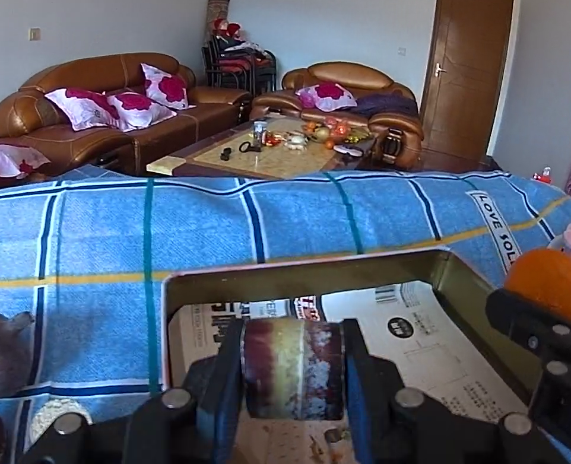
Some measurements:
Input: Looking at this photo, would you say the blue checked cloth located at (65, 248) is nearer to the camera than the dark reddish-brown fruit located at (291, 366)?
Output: No.
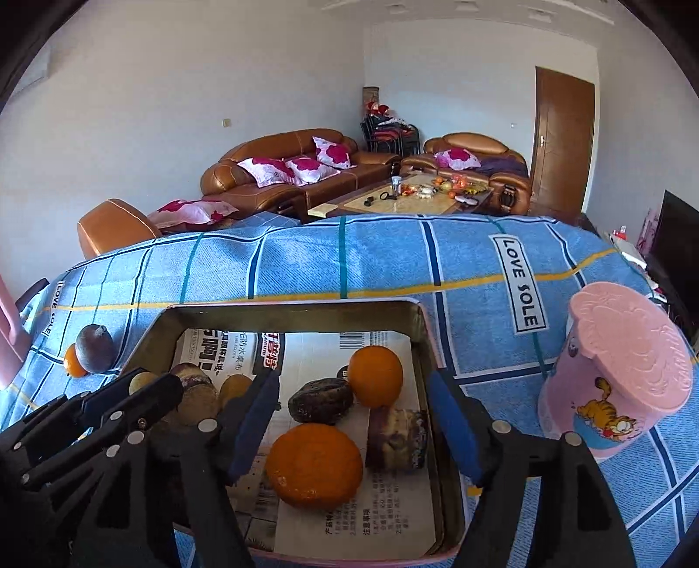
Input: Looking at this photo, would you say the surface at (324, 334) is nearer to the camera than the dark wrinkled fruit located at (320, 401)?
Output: No.
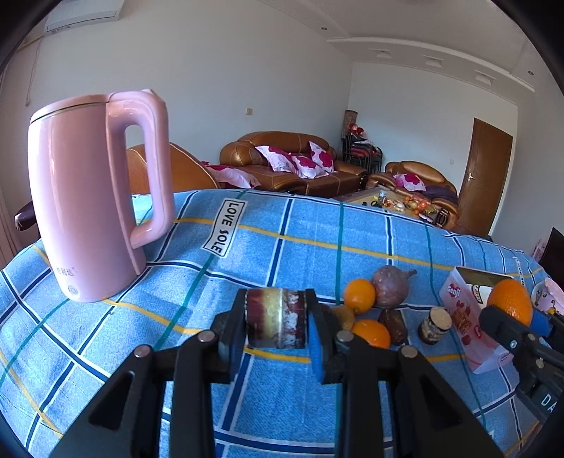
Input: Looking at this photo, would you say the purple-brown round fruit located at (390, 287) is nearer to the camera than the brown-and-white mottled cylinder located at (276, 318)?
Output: No.
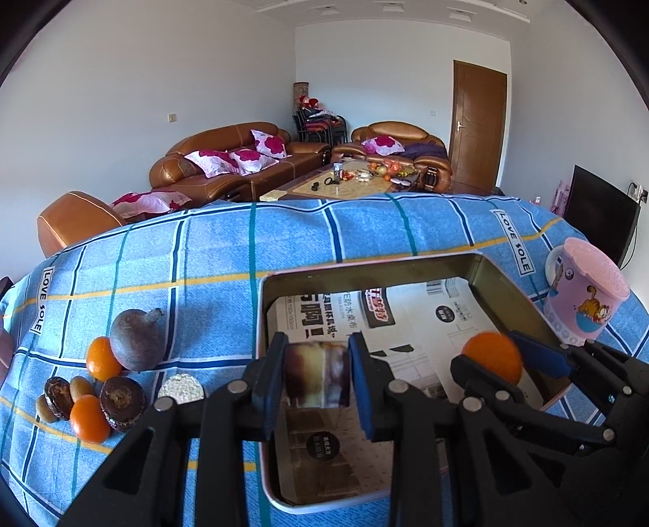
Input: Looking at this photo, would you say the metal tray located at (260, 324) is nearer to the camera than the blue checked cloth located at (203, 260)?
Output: Yes.
